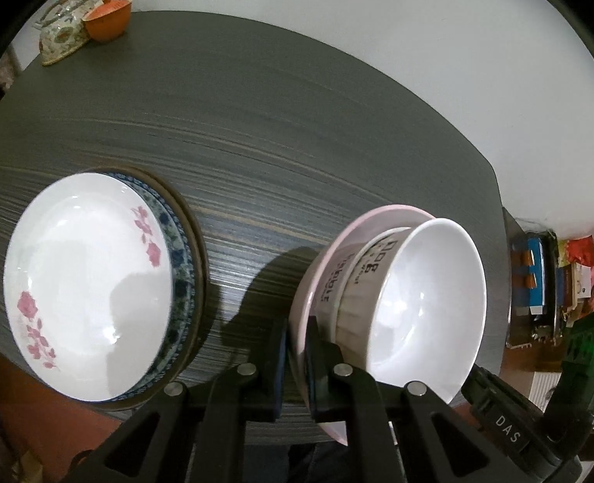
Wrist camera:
Question: Say which is nearer to the lens: the point at column 373, row 127 or the point at column 127, row 85.
Answer: Depth-wise, of the point at column 373, row 127 and the point at column 127, row 85, the nearer is the point at column 127, row 85.

Question: Say which is nearer to the lens: the point at column 416, row 183 or the point at column 307, row 354.
Answer: Depth-wise, of the point at column 416, row 183 and the point at column 307, row 354, the nearer is the point at column 307, row 354.

Question: Say which is nearer to the lens: the point at column 416, row 164 or the point at column 259, row 214.
Answer: Depth-wise, of the point at column 416, row 164 and the point at column 259, row 214, the nearer is the point at column 259, row 214.

Question: depth of the point at column 383, row 423
Use cm. No need to be exact.
Answer: In camera coordinates, the point at column 383, row 423 has a depth of 5 cm.

Question: Measure how far the point at column 383, row 423 and the point at column 416, row 164 are from each other. Use cm. No need to be exact.
Answer: The Euclidean distance from the point at column 383, row 423 to the point at column 416, row 164 measures 32 cm.

Question: Please estimate how far the point at column 416, row 183 lies from the point at column 259, row 214. Use cm. No need to be exact.
Answer: The distance from the point at column 416, row 183 to the point at column 259, row 214 is 21 cm.

Question: Could you tell me how far apart the point at column 127, row 85 and the point at column 373, row 127 really are? Use cm. No need to be exact.
Answer: distance from the point at column 127, row 85 to the point at column 373, row 127 is roughly 31 cm

